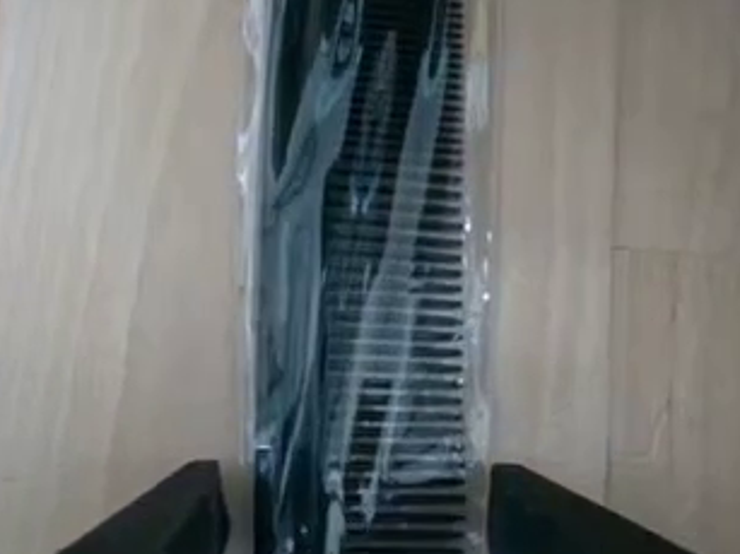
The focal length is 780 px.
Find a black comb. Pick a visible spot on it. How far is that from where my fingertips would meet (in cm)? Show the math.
Where the fingertips would meet: pixel (363, 500), depth ~ 10.9 cm
Black comb: pixel (365, 367), depth ~ 9.8 cm
Forward = object depth - fingertip depth = 9.8 - 10.9 = -1.1 cm
Right of the fingertips ~ -0.1 cm
Down from the fingertips ~ -1.9 cm
Total distance = sqrt(forward**2 + right**2 + down**2) = sqrt((-1.1)**2 + (-0.1)**2 + (-1.9)**2) = 2.2 cm
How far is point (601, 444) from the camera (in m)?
0.107
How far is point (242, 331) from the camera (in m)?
0.101
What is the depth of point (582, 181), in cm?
11.0
